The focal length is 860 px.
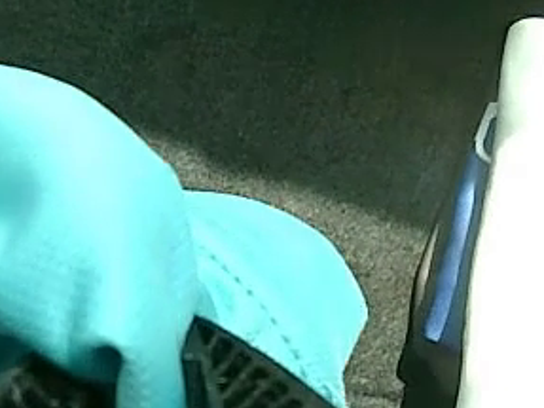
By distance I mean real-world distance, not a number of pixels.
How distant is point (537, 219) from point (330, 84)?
10.2cm

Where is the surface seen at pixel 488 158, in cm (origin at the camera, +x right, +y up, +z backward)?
(6.8, 1.4, -28.1)

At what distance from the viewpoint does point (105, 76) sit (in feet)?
1.041

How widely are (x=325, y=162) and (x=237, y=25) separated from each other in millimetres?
62

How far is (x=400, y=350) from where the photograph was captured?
32.1 cm

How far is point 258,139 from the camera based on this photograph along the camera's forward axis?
0.324 m

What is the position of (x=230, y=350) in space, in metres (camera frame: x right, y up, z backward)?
(-0.006, -0.021, -0.126)

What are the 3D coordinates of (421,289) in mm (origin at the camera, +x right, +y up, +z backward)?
(53, -31, -317)

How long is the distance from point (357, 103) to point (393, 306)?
78 millimetres

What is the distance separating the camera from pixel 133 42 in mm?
322

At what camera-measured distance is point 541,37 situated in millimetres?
285

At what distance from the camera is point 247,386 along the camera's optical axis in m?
0.115

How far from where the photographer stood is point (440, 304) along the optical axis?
293 mm

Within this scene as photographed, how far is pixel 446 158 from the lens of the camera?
0.339 metres

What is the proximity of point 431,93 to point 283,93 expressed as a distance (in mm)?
58

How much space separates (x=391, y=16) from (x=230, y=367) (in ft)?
0.817

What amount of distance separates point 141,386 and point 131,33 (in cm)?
22.5

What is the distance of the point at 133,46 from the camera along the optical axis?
1.055 ft
